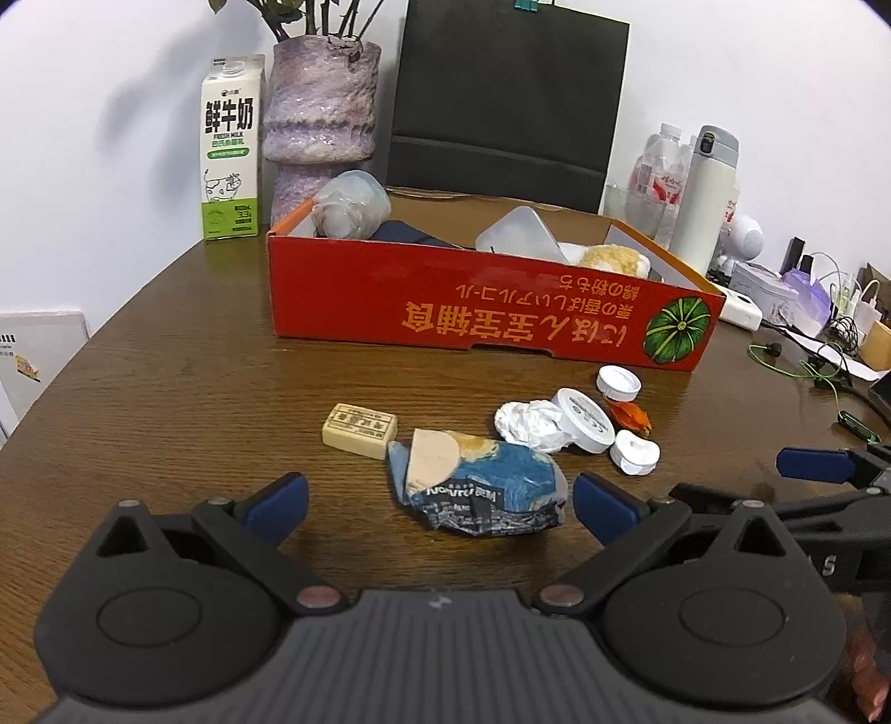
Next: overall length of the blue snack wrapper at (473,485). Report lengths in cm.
Around 7.5 centimeters
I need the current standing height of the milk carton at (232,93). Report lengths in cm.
Around 22.1 centimeters
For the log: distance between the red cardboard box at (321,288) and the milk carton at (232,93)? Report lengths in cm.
Around 33.0 centimeters
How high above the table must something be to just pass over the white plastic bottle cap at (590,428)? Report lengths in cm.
Around 2.4 centimeters
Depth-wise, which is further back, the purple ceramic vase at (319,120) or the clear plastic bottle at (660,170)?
The clear plastic bottle
